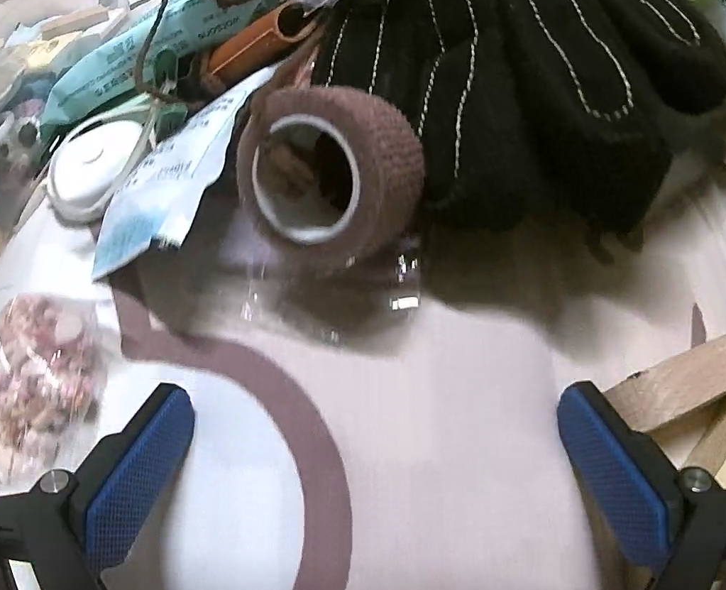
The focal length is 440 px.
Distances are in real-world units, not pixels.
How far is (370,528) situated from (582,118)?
0.350 ft

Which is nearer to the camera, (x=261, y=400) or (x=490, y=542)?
(x=490, y=542)

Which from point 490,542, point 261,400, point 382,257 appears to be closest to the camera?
point 490,542

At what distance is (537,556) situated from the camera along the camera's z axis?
0.087 m

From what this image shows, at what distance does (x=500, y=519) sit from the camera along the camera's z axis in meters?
0.094

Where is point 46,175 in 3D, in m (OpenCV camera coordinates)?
(-0.159, -0.056, 0.170)

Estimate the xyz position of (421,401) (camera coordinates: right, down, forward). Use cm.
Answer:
(1.5, 2.8, 11.1)

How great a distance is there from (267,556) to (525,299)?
0.330ft

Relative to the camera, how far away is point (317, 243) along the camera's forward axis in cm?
10.5

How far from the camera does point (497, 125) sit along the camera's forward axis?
0.320 feet

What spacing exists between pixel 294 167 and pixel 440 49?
63 millimetres

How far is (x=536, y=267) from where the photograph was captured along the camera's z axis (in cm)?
13.0

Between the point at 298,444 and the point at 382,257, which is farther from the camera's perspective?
the point at 382,257

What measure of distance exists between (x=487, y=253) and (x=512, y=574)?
0.094 meters

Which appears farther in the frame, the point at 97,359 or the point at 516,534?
the point at 97,359

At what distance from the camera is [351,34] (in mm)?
128

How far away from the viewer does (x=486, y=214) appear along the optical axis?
0.110 meters

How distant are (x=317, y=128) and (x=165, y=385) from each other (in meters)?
0.074

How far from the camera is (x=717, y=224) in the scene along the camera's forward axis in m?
0.137

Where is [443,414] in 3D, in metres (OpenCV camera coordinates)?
(0.020, 0.031, 0.109)

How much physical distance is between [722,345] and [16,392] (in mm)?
224

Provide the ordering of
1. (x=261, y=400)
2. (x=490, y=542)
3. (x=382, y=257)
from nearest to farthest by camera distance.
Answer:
1. (x=490, y=542)
2. (x=261, y=400)
3. (x=382, y=257)

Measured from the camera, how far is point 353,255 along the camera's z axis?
10.5cm
